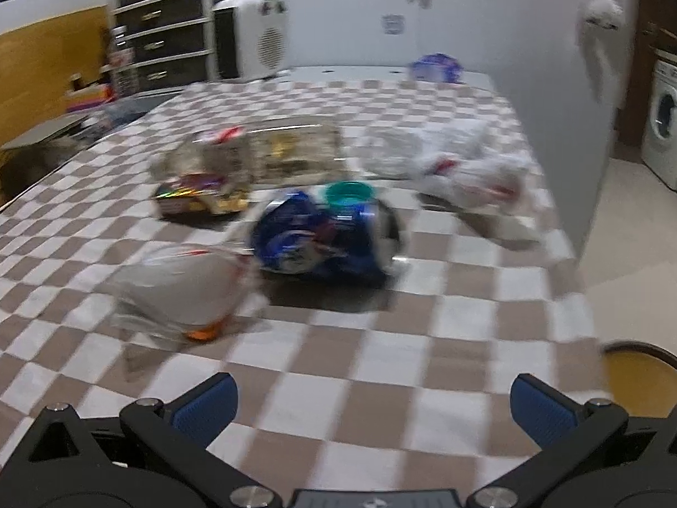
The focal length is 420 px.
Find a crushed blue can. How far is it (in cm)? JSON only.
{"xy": [314, 237], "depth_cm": 26.2}
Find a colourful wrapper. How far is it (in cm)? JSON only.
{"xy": [197, 197], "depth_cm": 35.6}
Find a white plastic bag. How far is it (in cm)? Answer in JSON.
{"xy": [463, 169], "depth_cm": 35.0}
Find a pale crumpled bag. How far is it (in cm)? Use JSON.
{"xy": [181, 292], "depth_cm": 24.6}
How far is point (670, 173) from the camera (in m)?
2.213
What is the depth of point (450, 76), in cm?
82.7
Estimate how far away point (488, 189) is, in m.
0.324
